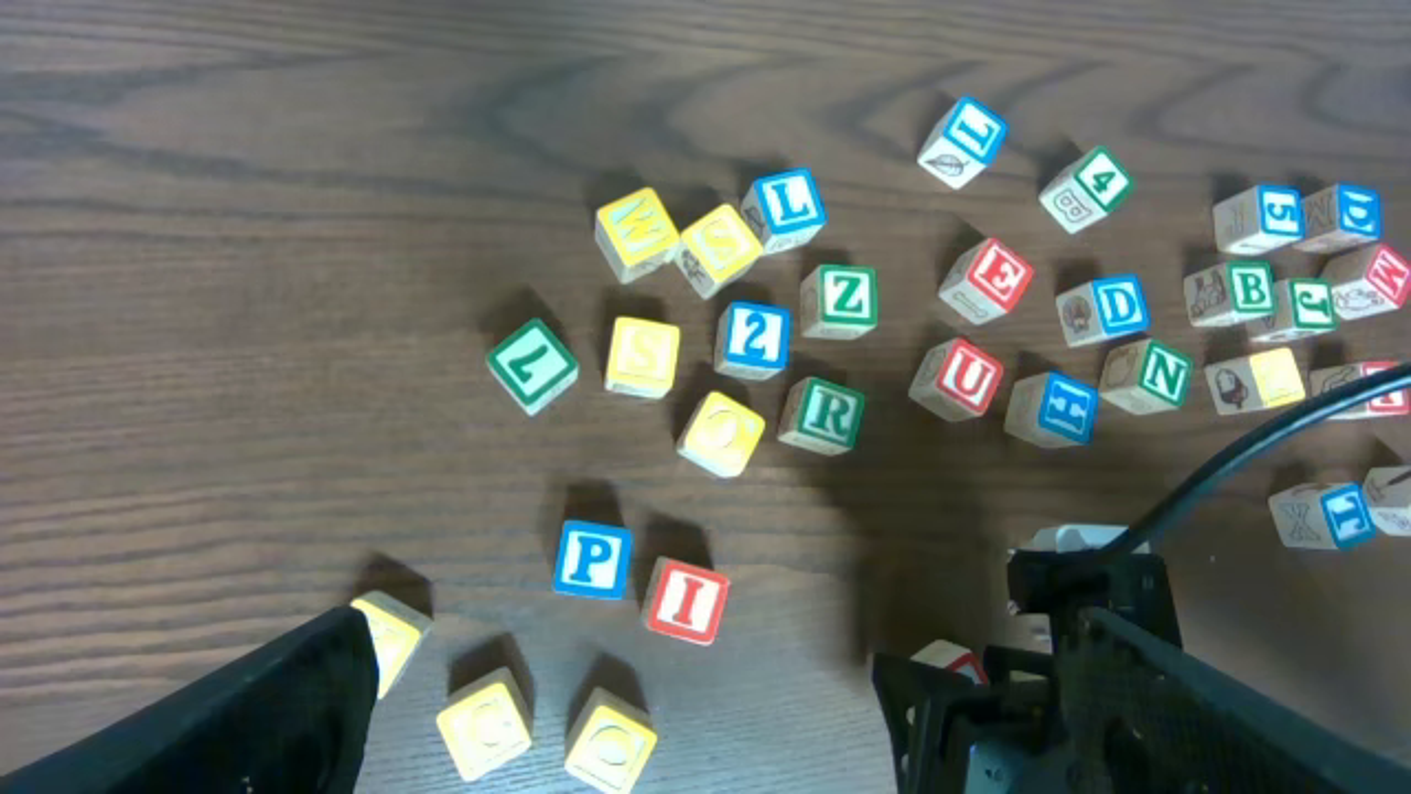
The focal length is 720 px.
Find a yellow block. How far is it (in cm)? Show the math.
Position in the image: (481, 724)
Opposite edges: (447, 744), (522, 707)
Size in pixels = √((522 − 447)² + (744 − 707)²) = 84 px
Physical size ≈ 3.2 cm
Distance = focal length × physical size / size in pixels = 720 × 3.2 / 84 = 27.4 cm
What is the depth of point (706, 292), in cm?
35.8
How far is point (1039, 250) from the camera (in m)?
0.414
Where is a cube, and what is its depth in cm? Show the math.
Position in the image: (1085, 195)
Opposite edges: (1068, 169), (1108, 215)
Size in pixels = √((1108 − 1068)² + (215 − 169)²) = 61 px
Physical size ≈ 3.4 cm
Distance = focal length × physical size / size in pixels = 720 × 3.4 / 61 = 40.1 cm
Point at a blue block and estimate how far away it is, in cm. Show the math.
Position in the image: (596, 543)
Opposite edges: (588, 595), (598, 525)
Size in pixels = √((598 − 588)² + (595 − 525)²) = 71 px
Physical size ≈ 3.0 cm
Distance = focal length × physical size / size in pixels = 720 × 3.0 / 71 = 30.4 cm
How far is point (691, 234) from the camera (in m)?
0.342
